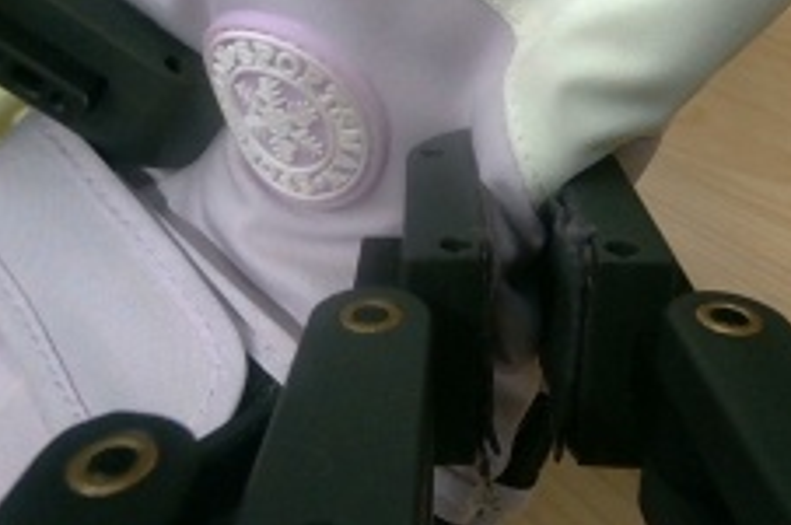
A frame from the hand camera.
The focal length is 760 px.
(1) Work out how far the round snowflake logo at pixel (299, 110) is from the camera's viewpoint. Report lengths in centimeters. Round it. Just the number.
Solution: 10
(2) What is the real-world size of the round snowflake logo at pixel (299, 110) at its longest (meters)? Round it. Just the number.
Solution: 0.03
